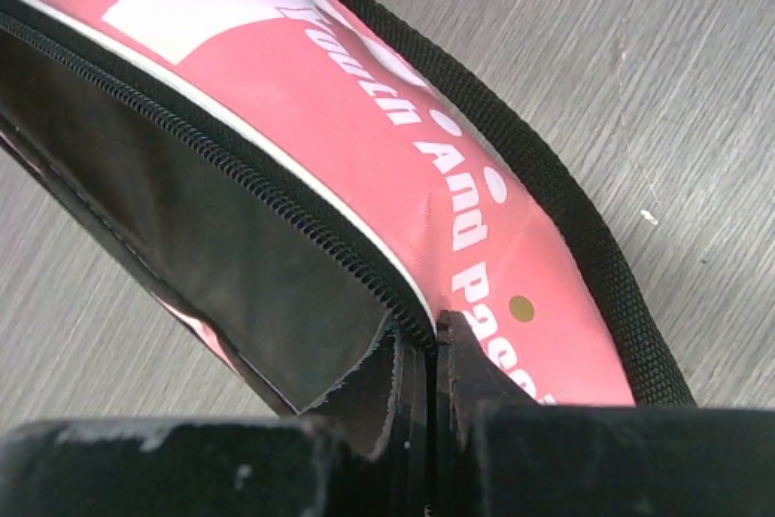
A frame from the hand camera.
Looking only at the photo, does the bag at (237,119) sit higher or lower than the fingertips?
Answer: higher
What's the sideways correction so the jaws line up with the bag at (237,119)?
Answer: left 4.5 cm
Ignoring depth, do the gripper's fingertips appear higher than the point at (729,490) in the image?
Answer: yes
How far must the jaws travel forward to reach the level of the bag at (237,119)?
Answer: 3.2 cm
